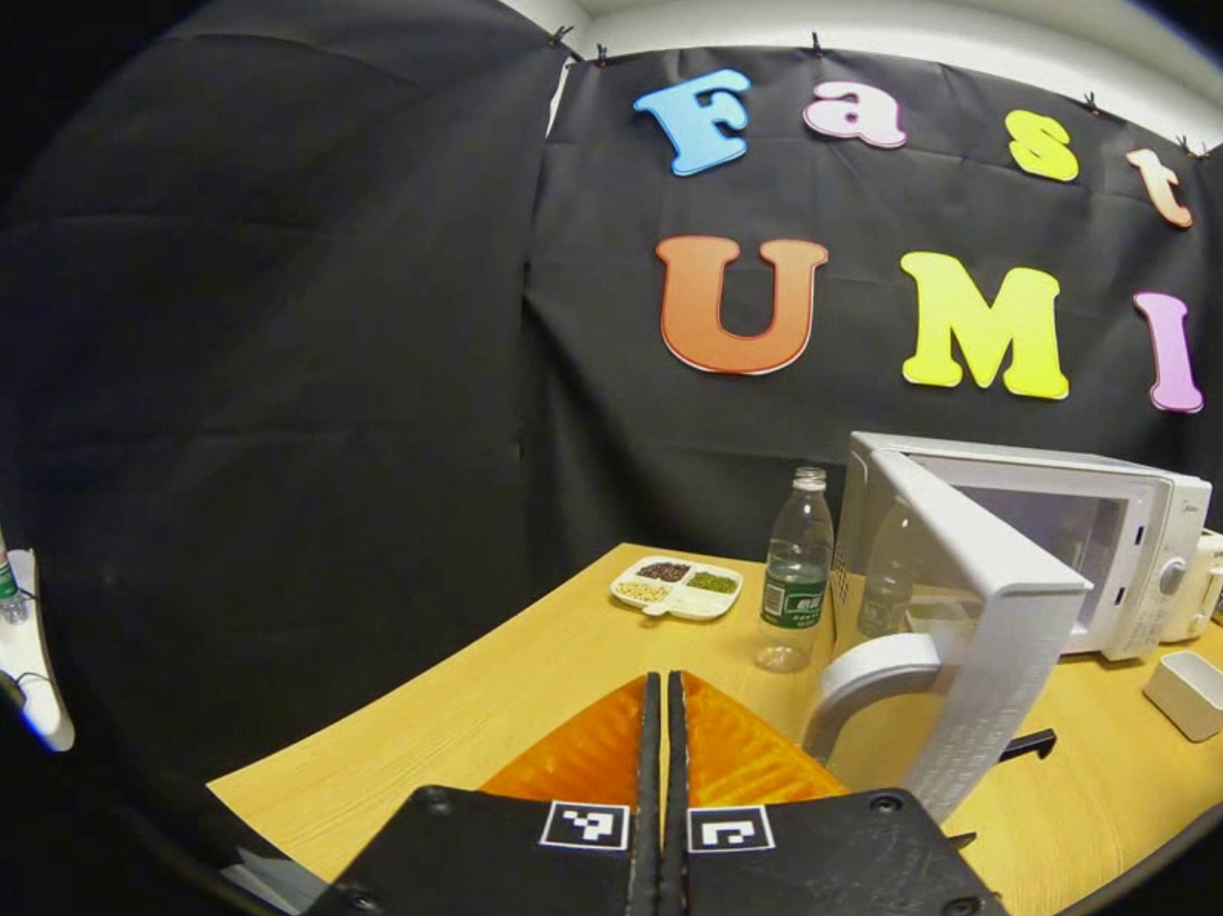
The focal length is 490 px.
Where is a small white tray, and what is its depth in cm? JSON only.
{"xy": [693, 604], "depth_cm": 53.2}
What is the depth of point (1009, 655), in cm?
9.0
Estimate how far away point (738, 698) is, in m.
0.365
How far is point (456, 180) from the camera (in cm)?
63.8
